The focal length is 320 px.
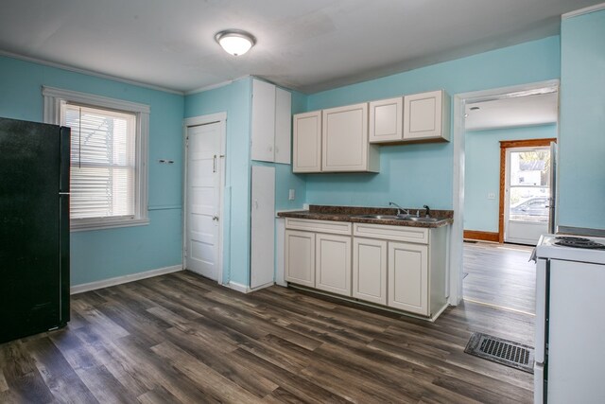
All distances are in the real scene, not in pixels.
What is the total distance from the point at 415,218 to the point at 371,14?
206 centimetres

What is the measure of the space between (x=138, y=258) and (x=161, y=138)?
168 centimetres

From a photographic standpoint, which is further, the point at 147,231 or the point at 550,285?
the point at 147,231

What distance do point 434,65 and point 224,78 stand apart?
2.45 meters

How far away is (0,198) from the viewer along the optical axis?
8.12ft

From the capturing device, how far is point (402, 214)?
366 cm

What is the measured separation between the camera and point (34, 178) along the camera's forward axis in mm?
2633

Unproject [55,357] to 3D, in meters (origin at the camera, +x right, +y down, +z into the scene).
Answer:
(-1.83, 1.15, 2.36)

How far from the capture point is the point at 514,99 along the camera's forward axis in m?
4.80

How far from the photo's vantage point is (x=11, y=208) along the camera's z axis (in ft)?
8.30

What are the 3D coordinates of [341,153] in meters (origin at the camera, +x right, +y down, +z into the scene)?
(0.47, -0.58, 3.82)

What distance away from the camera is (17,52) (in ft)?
10.6

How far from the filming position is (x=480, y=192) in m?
7.42

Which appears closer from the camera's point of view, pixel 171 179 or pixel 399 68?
pixel 399 68

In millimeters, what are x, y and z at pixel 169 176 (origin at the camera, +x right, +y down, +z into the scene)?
(-1917, -368, 4605)

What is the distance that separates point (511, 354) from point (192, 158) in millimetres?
4255

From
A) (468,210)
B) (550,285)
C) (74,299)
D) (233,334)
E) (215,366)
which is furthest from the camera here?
(468,210)

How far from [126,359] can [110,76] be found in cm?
331

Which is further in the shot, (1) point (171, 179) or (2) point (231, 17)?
(1) point (171, 179)

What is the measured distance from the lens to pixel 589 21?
236cm

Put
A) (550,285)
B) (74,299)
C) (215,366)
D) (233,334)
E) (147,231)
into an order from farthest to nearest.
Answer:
(147,231)
(74,299)
(233,334)
(215,366)
(550,285)

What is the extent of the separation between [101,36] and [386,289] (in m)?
3.56

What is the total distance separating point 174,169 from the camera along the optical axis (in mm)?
4652
